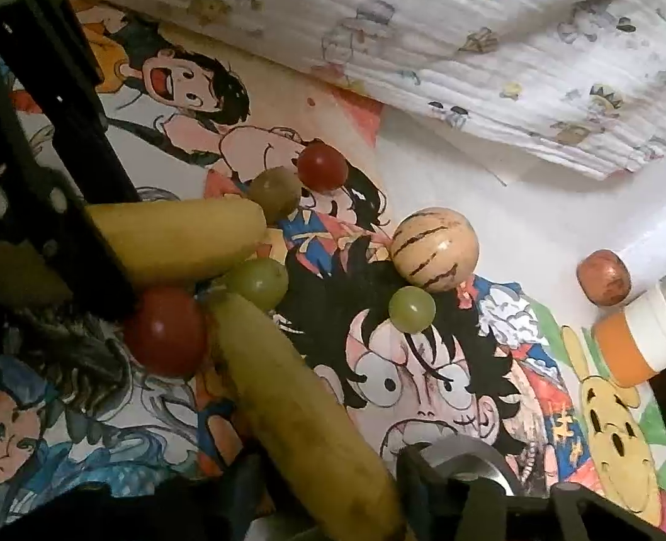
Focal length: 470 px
1. How far is it from the point at 581,412 over to the red tomato seen at 165,329?
~33.6 cm.
2. Need the farther of the red tomato seen at 165,329 and the green grape seen at 257,282 from the camera.
The green grape.
3. depth of the point at 581,412
~33.6 cm.
4. How far does the point at 251,203 sit from the green grape seen at 257,282?
~3.6 cm.
5. Which sits in front relative to the camera, the point at 156,58 or the point at 251,203?
The point at 251,203.
6. How far off is the point at 259,275 from the point at 156,58?
~19.6 cm.
7. quick q: the point at 505,385 farther from cam than the point at 259,275? Return a boolean.
True
8. Between the point at 250,72 and the point at 505,385, what's the distance?
~28.6 cm.
